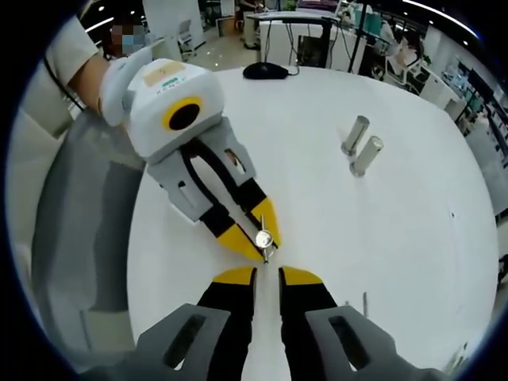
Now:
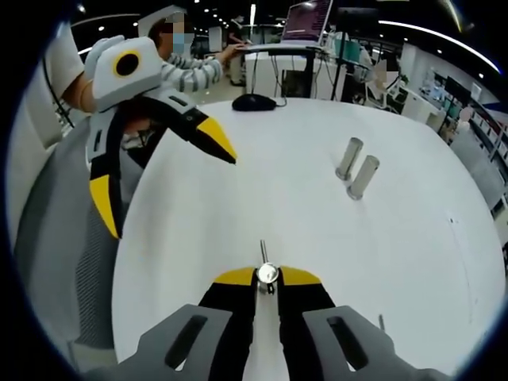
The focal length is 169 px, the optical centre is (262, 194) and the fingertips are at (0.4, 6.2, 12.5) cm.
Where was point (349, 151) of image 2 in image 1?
[355, 128]
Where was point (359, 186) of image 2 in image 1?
[362, 165]
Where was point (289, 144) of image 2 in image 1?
[298, 115]
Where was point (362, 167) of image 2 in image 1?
[365, 147]
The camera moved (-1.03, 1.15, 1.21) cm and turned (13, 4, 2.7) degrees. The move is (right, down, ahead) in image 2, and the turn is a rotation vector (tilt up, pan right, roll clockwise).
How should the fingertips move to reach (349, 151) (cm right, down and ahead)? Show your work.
Match in image 1: (355, 128)
Lens distortion: too large to triangulate
Depth by eye: about 20.2 cm
Right of the camera: about 11.8 cm
Down from the camera: about -5.8 cm
Offset = (right, down, depth) - fingertips = (11.8, -5.8, 20.2) - (0.4, 6.2, 12.5) = (11.4, -12.0, 7.7) cm
If I closed now, would that point be between the fingertips? no
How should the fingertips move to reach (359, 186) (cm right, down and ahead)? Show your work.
Match in image 1: (362, 165)
Lens distortion: significant, but it mostly cancels in the depth
Without the rotation = (362, 165) rotated by (-13, -4, -2.7) degrees = (345, 200)
Parallax in x = 345 - 359 = -14 px
Pixels from centre = 345 - 262 = 83 px
Depth = (focal length * move right - pixels from centre * move ahead) / parallax = (169 * (-1.03) - 83 * 1.21) / (-14) = (-174.07 - 100.43) / (-14) = -274.5 / (-14) = 19.6 cm
Right of the camera: about 12.9 cm
Down from the camera: about -1.0 cm
Offset = (right, down, depth) - fingertips = (12.9, -1.0, 19.6) - (0.4, 6.2, 12.5) = (12.5, -7.2, 7.1) cm
If I closed now, would that point be between the fingertips? no
